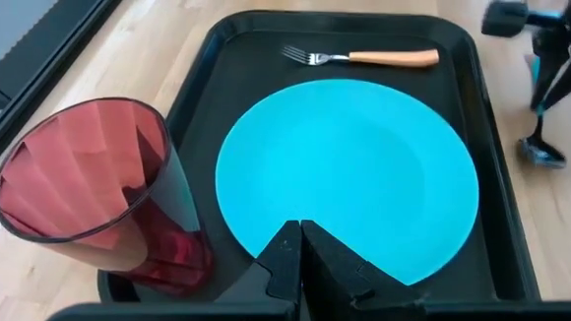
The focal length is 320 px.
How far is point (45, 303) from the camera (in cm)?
28.0
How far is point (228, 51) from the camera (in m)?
0.463
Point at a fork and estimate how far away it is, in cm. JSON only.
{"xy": [422, 58], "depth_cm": 40.5}
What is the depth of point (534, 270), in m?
0.265
